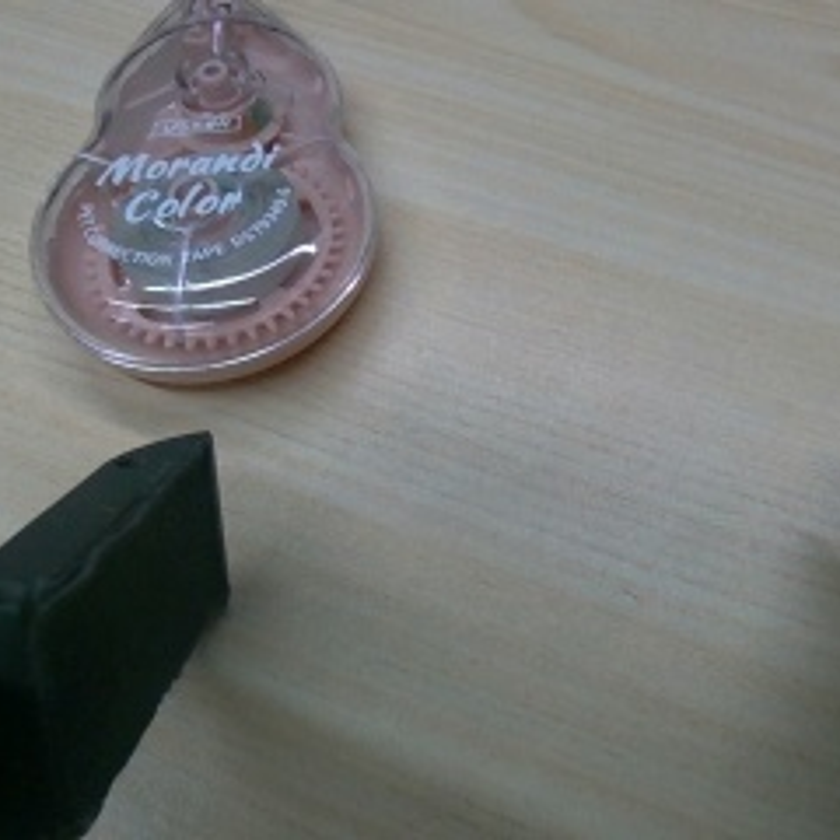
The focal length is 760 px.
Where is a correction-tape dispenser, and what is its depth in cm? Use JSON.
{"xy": [204, 211], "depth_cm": 10.9}
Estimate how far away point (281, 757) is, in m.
0.091
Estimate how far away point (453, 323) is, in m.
0.121
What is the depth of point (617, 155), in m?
0.139
